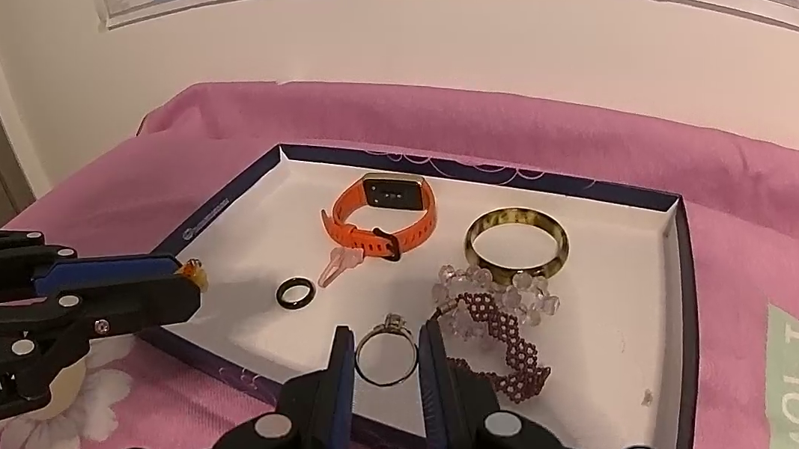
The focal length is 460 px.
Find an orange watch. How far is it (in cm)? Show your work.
Pixel: (378, 190)
Endpoints: (344, 247), (427, 183)
Span in pixels = √((427 − 344)² + (247 − 183)²) = 105 px
True span ≈ 6.9 cm
Depth = focal length × true span ÷ span in pixels = 460 × 6.9 ÷ 105 = 30.2 cm
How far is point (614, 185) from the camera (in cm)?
25.7
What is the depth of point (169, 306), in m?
0.150
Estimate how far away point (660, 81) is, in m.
0.287
